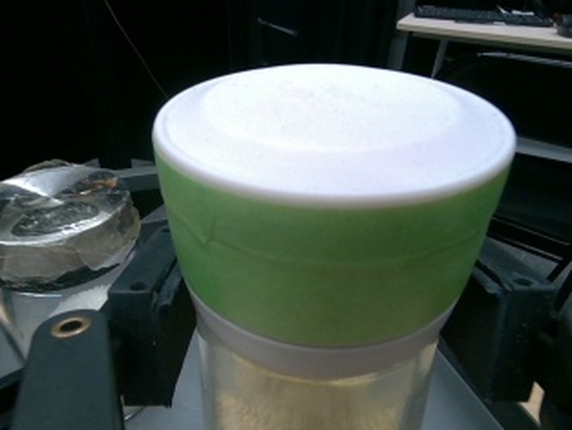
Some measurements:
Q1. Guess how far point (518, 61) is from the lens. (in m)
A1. 0.781 metres

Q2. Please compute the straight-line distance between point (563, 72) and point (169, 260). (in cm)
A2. 89.6 centimetres

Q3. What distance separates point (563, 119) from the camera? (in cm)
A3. 82.3 centimetres

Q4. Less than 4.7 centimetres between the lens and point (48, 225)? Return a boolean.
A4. False

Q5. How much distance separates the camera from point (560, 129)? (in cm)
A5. 84.7 centimetres

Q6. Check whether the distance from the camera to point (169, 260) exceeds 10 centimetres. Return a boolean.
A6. False

